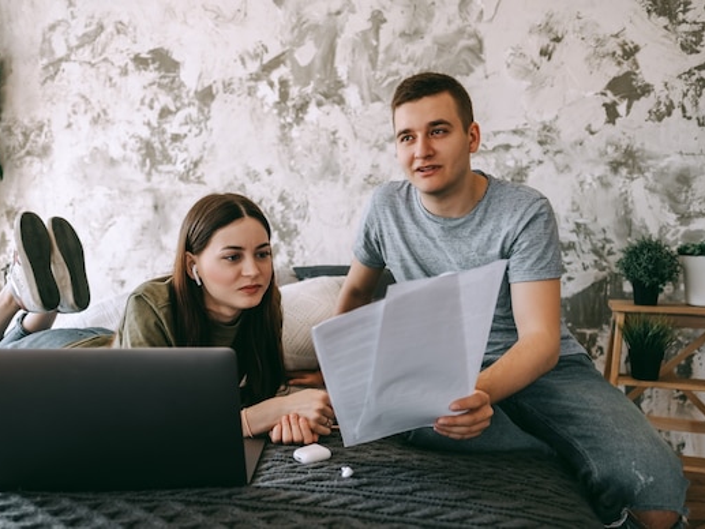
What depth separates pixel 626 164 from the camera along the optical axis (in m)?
2.08

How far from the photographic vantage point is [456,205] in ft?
4.74

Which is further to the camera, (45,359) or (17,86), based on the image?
(17,86)

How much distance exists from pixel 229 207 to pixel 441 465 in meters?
0.68

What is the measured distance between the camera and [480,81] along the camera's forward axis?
7.17ft

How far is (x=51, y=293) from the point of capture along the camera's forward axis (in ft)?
4.93

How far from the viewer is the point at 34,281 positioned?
4.88 feet

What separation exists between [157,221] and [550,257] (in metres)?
1.81

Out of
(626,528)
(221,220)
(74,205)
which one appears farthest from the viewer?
(74,205)

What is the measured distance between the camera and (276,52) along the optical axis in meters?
2.42

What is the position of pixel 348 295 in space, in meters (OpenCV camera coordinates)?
(-0.01, 0.08, 1.59)

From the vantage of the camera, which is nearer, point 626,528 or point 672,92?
point 626,528

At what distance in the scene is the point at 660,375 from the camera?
187 cm

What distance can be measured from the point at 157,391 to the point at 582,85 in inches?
72.9

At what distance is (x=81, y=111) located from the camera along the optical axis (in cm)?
269

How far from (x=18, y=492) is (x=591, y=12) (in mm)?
2105

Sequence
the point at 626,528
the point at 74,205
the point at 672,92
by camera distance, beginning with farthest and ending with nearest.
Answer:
the point at 74,205 > the point at 672,92 > the point at 626,528

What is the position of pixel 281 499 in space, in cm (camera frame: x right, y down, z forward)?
(-9, 31, 82)

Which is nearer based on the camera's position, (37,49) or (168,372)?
(168,372)

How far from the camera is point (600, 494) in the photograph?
1.10m

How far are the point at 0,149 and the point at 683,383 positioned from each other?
292 cm

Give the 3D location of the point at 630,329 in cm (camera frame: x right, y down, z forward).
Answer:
(81, 19, 180)

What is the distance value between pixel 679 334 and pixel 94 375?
6.32 ft
